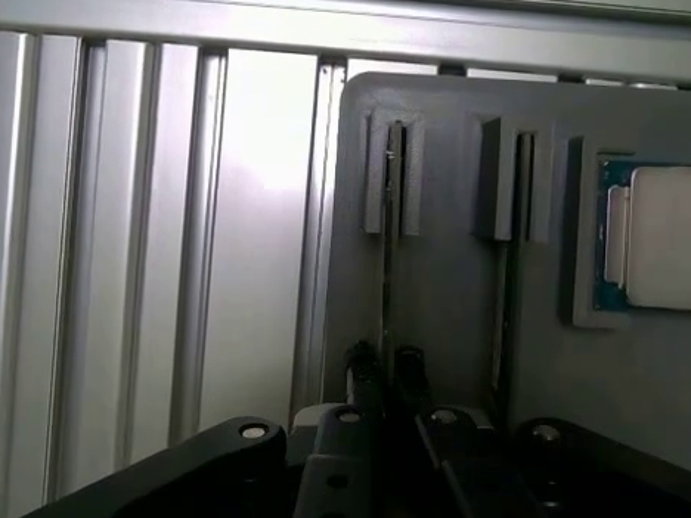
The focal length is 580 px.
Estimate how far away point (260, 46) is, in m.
0.19
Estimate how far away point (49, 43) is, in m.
0.19
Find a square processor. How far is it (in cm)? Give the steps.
Position in the image: (684, 232)
Edge pixels: (681, 311), (687, 166)
Size in pixels = sqrt((687 - 681)^2 + (311 - 166)^2) = 145 px
Actual size ≈ 4.2 cm
Distance from the camera = focal length * actual size / size in pixels = 580 * 4.2 / 145 = 16.8 cm
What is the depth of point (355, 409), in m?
0.12
